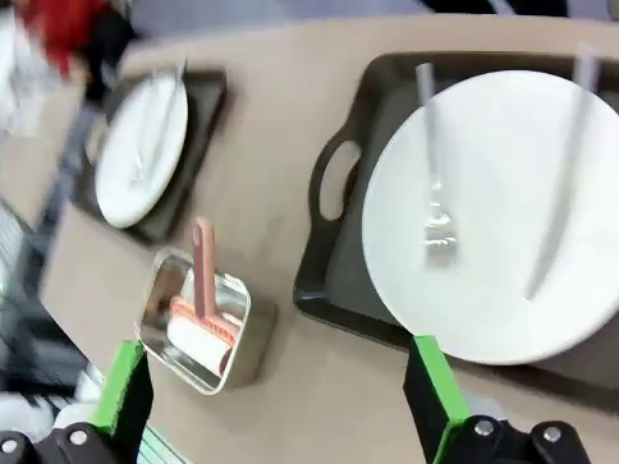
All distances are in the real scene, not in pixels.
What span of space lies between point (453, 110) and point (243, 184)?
28.1 centimetres

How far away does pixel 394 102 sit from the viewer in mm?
485

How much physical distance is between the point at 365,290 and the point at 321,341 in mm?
69

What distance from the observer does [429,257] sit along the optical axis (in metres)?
0.417

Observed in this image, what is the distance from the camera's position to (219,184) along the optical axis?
619 mm

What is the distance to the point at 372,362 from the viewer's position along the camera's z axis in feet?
1.380

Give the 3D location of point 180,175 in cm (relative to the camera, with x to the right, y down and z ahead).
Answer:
(-19.4, -8.5, 67.9)

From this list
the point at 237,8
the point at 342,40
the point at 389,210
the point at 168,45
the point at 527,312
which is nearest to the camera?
the point at 527,312

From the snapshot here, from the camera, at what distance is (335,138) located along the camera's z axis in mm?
489

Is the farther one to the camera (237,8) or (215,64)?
(237,8)

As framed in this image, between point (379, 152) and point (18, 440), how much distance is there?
1.449 feet

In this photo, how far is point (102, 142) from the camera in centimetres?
89.4

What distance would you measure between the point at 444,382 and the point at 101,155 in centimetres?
91.5

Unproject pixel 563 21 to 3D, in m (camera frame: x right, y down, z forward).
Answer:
(0.259, -0.212, 0.386)

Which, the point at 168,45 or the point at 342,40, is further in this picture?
the point at 168,45

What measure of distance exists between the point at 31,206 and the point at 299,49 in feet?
4.770

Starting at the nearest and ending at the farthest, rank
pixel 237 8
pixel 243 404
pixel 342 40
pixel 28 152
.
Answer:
pixel 243 404 < pixel 342 40 < pixel 28 152 < pixel 237 8

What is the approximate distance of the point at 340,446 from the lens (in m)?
0.411

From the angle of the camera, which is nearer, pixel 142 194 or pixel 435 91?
pixel 435 91

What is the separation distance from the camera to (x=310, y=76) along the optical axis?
574 millimetres

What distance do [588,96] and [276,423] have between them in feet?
1.454

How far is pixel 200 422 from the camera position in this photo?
0.524 metres

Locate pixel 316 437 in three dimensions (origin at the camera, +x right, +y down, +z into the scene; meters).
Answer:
(0.008, 0.204, 0.429)
